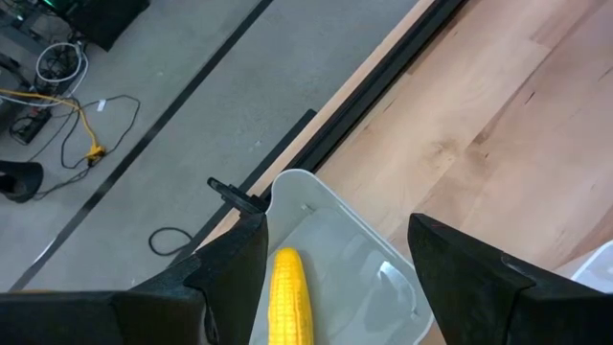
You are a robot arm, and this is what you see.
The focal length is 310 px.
pointing at the grey bin located at (369,303): required horizontal and vertical move
right: 3.9 centimetres / down: 13.3 centimetres

Quick sanity check: is the yellow corn cob located at (290,319) closer than 28 centimetres to the end effector tips? (yes/no)
yes

